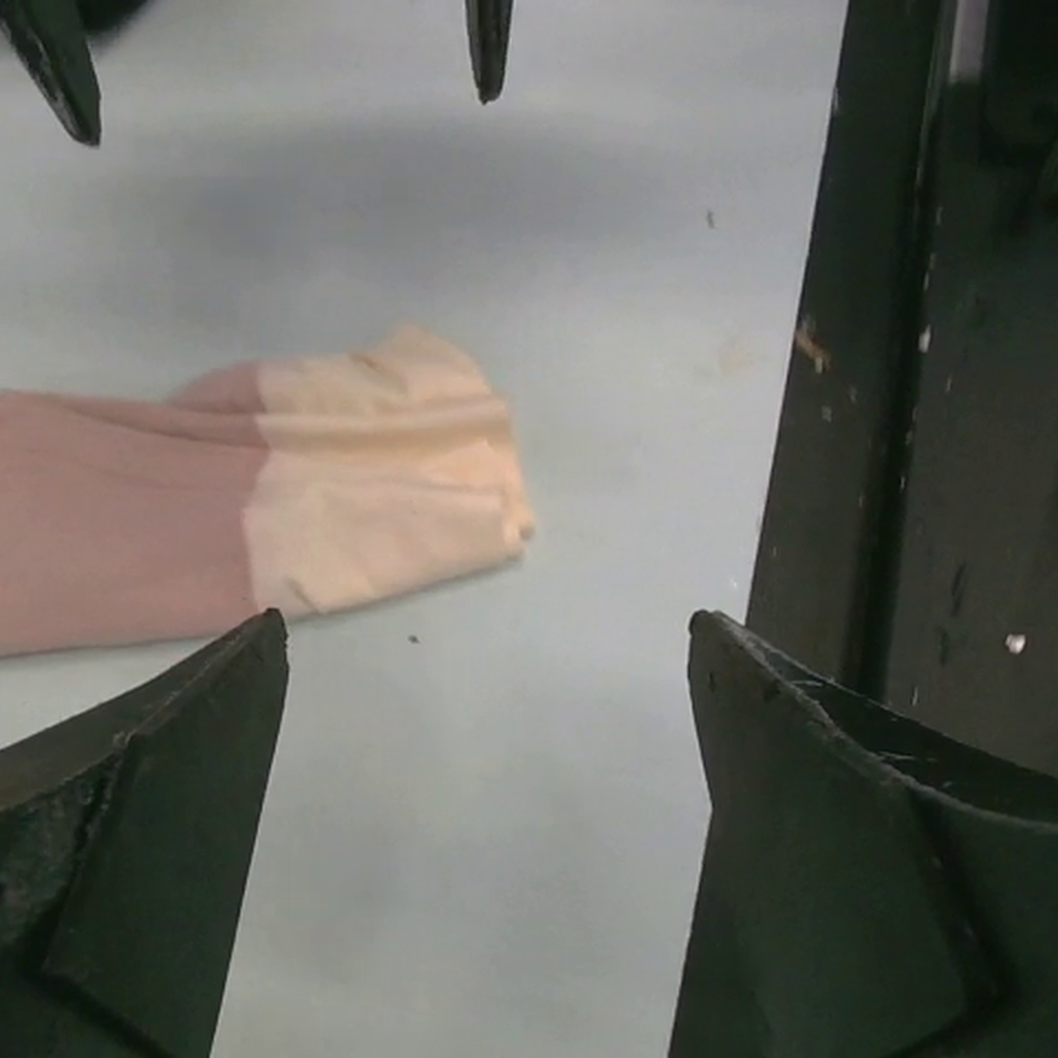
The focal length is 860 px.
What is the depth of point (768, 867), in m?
0.109
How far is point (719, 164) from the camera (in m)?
0.287
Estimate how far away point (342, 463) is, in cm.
27.1
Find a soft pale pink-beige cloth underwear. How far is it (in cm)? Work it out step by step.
Location: (29, 523)
Endpoints: (125, 402), (164, 637)
Apparent size = √((164 − 125)² + (637 − 402)²) = 238 px
Physical size ≈ 7.7 cm
Distance from the camera = focal length × physical size ÷ apparent size = 860 × 7.7 ÷ 238 = 27.8 cm
